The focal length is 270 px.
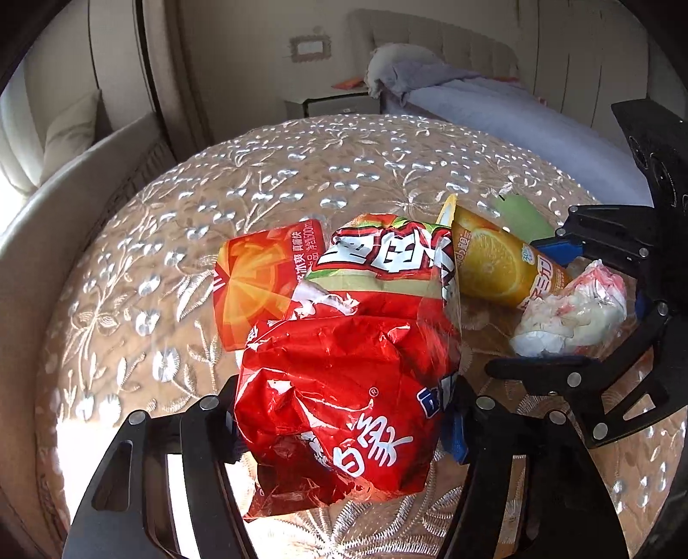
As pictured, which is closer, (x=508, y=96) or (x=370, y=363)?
(x=370, y=363)

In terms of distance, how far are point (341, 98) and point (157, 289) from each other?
144.5cm

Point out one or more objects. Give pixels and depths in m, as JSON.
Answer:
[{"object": "round table", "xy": [171, 257], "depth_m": 0.196}, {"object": "crumpled red snack bag", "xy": [344, 395], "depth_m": 0.064}, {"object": "nightstand", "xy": [331, 100], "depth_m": 1.163}, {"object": "bed", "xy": [494, 112], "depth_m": 0.778}, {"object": "orange label", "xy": [257, 280], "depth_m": 0.116}]

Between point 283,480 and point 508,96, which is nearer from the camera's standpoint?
point 283,480

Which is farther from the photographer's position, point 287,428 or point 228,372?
point 228,372

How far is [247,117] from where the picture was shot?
52.87 inches

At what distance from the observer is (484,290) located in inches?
4.89

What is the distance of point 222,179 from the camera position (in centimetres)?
28.8

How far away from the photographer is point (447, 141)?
33.7 cm

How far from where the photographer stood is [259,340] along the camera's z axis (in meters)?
0.08

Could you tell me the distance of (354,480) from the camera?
6.3cm

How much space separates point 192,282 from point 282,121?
1.72 meters

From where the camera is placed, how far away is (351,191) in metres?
0.24

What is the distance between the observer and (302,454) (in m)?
0.07

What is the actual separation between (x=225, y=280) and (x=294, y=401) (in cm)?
7.3

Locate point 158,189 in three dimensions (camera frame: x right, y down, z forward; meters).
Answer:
(-0.284, -0.149, 0.306)

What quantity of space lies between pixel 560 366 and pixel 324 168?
28.2cm

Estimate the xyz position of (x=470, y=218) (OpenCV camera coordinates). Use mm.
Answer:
(63, -35, 120)
